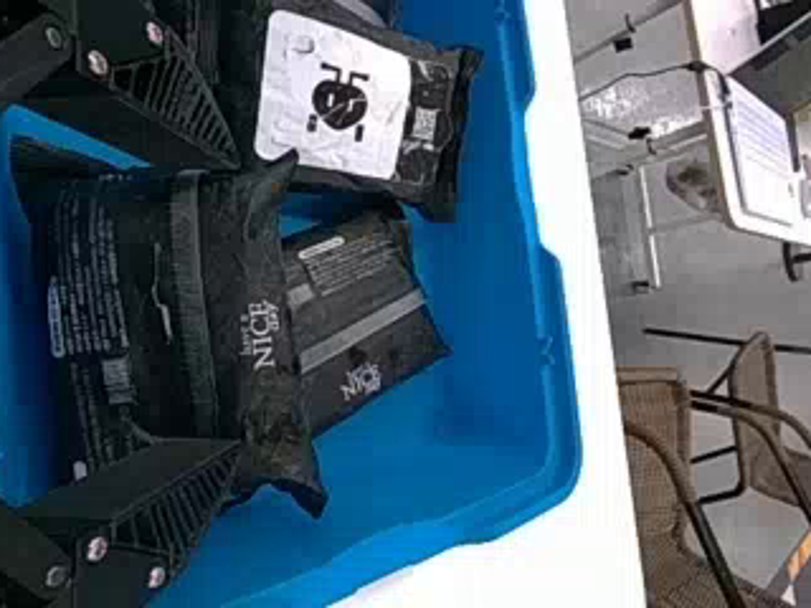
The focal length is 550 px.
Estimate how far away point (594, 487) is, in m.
0.415
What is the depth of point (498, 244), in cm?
28.6
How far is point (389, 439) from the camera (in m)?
0.290
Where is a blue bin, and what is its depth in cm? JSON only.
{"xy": [452, 462], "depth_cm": 26.9}
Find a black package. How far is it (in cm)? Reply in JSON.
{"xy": [368, 340], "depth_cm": 24.6}
